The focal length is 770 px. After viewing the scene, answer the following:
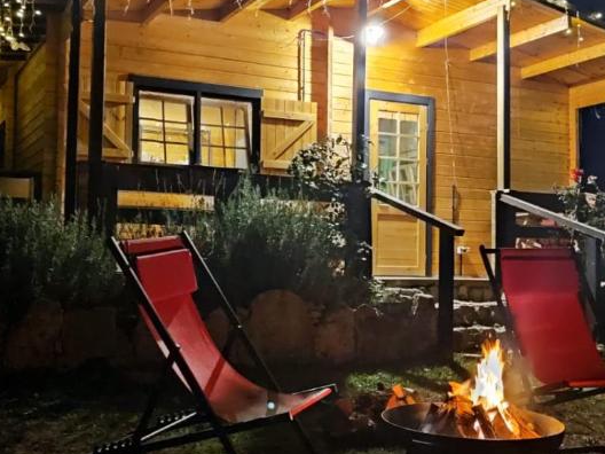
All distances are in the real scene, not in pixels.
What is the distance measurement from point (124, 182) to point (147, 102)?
2.45m

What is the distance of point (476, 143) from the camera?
10.8m

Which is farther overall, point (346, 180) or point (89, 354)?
point (346, 180)

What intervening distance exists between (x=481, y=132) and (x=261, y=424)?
840 cm

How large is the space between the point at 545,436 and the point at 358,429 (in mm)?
1312

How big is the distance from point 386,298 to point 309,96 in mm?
4028

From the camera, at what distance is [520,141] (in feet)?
36.7

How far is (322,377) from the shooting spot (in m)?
5.64

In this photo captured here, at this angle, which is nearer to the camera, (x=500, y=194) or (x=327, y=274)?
(x=327, y=274)

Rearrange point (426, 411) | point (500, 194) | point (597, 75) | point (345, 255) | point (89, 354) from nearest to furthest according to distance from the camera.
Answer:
point (426, 411), point (89, 354), point (345, 255), point (500, 194), point (597, 75)

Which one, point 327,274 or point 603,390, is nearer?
point 603,390

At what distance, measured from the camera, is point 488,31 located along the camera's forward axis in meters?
10.3

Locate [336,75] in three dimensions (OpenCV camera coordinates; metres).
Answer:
(0.43, -1.93, 9.84)

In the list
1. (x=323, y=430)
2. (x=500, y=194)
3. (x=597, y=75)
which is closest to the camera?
(x=323, y=430)

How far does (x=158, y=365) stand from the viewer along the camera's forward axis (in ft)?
18.3

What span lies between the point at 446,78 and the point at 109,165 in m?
5.56

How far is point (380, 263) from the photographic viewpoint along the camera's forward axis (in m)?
10.2

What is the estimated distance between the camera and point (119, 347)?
5564 mm

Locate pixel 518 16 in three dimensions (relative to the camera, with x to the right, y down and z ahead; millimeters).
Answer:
(2618, -2545, 9311)

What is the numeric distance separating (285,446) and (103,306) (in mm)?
2041

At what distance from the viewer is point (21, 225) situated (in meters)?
5.72

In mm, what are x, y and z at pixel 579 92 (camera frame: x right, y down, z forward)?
(4173, -2028, 11561)

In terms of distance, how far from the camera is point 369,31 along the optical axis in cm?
945
